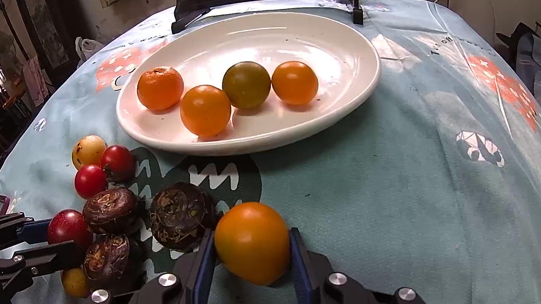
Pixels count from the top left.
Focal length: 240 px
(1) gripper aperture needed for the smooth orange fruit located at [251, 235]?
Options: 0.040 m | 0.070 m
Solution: 0.040 m
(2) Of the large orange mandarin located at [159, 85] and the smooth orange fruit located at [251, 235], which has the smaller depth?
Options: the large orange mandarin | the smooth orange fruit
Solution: the smooth orange fruit
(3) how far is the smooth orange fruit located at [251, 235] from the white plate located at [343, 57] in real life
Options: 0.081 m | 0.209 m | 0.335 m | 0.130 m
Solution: 0.209 m
